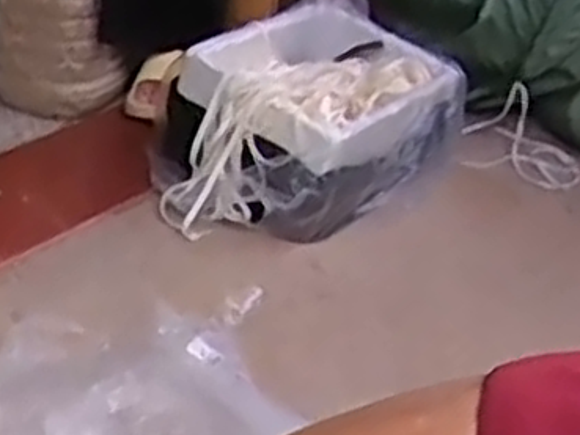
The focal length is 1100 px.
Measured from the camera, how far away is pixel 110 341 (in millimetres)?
1049

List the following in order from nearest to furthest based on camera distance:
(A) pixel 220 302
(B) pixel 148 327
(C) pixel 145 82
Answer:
(B) pixel 148 327 < (A) pixel 220 302 < (C) pixel 145 82

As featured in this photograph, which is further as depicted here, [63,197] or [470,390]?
[63,197]

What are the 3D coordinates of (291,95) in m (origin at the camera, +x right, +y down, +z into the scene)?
(0.002, -0.148, 1.331)

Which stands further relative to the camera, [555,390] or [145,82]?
[145,82]

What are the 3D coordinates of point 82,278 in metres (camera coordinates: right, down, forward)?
(-0.234, 0.069, 1.229)

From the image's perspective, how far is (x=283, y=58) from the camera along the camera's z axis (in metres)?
1.482

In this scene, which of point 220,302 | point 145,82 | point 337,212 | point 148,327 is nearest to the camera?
point 148,327

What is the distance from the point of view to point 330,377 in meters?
1.237

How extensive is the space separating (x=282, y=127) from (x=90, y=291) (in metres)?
0.301

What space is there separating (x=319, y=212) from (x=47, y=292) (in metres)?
0.343

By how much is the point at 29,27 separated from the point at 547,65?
73.9 cm

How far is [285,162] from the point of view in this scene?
1.321 meters

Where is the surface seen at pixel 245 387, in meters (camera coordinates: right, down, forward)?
(-0.044, 0.169, 1.093)

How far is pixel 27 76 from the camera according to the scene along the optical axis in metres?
1.491

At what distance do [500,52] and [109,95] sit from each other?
55.7 cm

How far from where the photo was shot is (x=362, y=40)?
1.512 m

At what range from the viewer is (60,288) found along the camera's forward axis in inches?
47.56

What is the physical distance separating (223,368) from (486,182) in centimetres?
62.2

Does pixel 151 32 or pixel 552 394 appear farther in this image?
pixel 151 32

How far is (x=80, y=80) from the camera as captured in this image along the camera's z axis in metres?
1.463

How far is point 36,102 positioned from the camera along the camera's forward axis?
1.509 m

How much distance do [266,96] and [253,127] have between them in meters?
0.044
